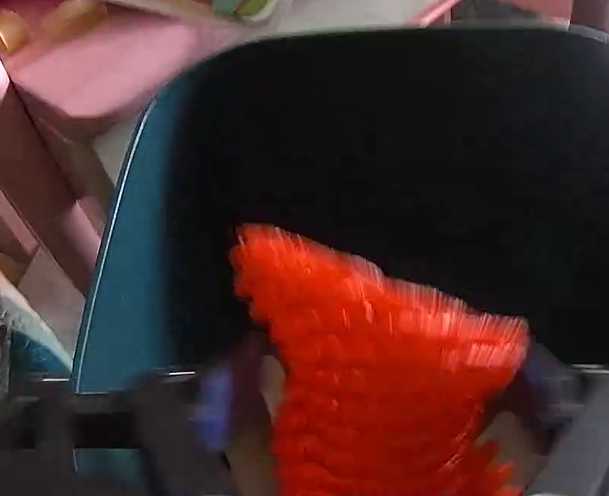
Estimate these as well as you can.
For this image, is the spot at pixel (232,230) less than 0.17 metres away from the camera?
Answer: no
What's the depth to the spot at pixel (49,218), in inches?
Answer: About 13.0 inches.
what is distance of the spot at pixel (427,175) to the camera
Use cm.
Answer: It's 28.6 centimetres away.
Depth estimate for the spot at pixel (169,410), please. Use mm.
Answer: I'd say 88 millimetres.
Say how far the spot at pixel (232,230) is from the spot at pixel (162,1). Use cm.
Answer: They're about 12.0 centimetres apart.
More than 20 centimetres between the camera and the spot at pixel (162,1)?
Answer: yes
